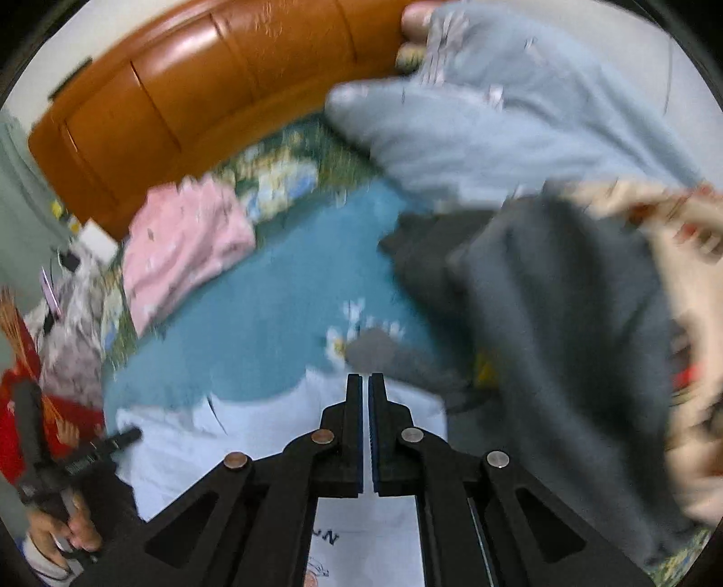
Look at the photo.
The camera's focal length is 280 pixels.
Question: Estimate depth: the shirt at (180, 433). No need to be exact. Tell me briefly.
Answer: It's roughly 282 mm from the lens.

